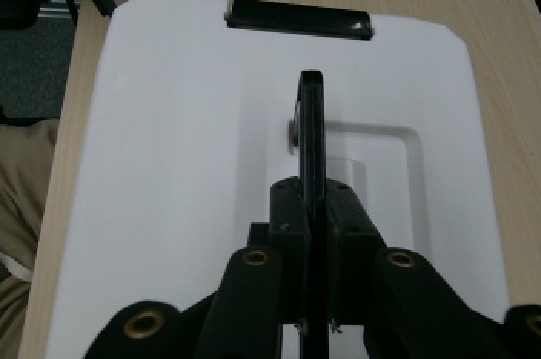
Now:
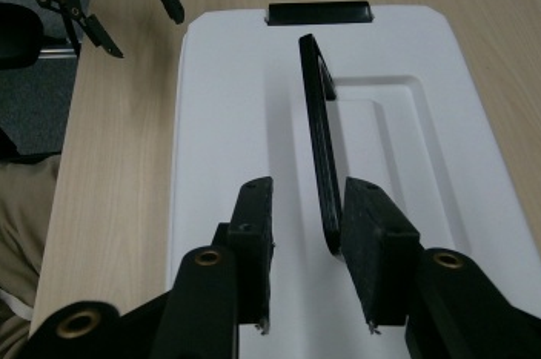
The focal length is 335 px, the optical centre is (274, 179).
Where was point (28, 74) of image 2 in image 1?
[5, 31]
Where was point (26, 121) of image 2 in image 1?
[4, 82]
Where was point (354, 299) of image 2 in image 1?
hidden
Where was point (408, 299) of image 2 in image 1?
on the gripper
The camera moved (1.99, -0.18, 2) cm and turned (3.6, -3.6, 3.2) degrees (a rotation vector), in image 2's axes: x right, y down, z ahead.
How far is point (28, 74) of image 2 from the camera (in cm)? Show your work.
Same point in image 1: (5, 31)
Lens distortion: small
Corrected for the turn = (5, 31) rotated by (-3.6, 3.6, -3.2) degrees = (37, 75)
Shift in x = 37 - 28 = 9 px, too small to triangulate
Estimated depth ~ 115.9 cm
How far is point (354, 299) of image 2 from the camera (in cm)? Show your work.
Same point in image 1: hidden, so can't triangulate
Estimated depth ~ 14.8 cm
